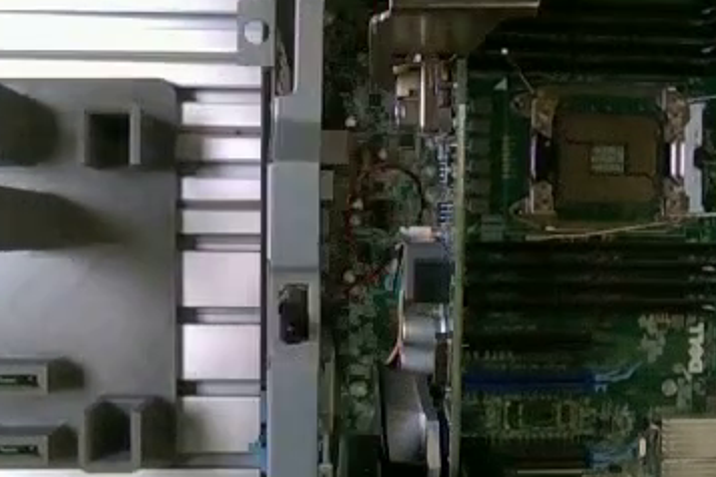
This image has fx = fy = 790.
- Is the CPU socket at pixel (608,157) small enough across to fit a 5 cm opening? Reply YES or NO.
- NO
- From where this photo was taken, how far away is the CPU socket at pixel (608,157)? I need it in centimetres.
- 41.1 cm
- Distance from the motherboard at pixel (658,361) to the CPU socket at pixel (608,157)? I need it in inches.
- 4.4 in
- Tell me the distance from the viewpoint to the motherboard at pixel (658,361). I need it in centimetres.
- 41.6 cm
